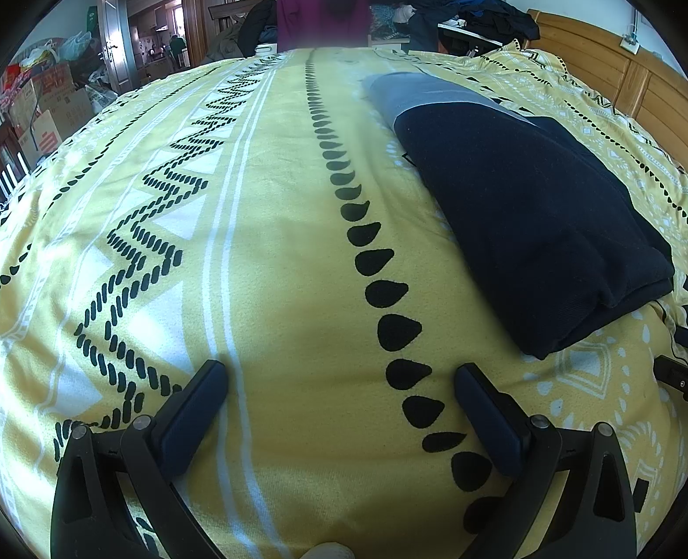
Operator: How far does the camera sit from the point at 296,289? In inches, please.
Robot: 4.8 inches.
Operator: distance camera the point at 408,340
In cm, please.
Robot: 11.2 centimeters.
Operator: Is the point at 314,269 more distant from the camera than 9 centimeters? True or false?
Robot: True.
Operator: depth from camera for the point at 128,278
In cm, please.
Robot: 11.5 centimeters.
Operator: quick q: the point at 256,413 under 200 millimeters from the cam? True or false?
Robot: True.
